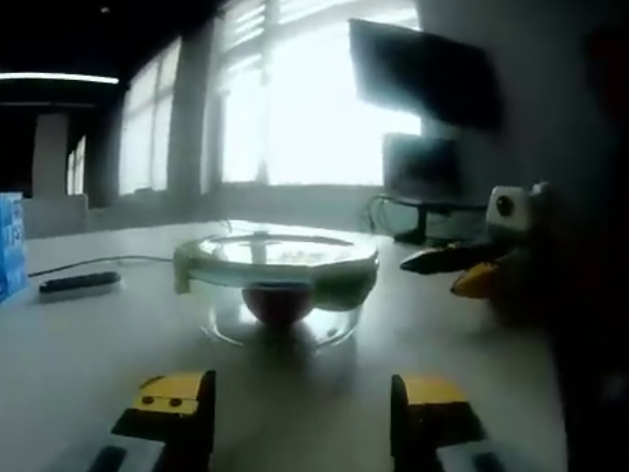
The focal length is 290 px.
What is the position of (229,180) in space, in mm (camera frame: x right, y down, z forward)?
(-655, -432, 2160)

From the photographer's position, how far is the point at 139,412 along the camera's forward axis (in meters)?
0.07

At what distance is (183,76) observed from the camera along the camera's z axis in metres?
2.49

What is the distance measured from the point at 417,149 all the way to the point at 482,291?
0.93 m

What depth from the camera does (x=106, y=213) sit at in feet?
8.70

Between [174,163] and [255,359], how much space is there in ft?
9.38

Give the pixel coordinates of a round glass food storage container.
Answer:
[277, 295]

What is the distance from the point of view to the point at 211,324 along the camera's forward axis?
239 mm

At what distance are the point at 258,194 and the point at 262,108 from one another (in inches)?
24.90

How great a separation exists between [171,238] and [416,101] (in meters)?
0.91

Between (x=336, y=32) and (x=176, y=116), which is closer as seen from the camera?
(x=336, y=32)

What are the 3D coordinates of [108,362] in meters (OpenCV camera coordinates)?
(-0.145, 0.088, 0.152)

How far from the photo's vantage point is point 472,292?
0.700ft

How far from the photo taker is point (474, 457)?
5.0cm

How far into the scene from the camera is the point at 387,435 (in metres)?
0.12

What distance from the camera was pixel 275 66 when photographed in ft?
5.92

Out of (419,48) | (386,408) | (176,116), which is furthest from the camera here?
(176,116)

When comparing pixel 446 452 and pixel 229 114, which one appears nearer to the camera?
pixel 446 452
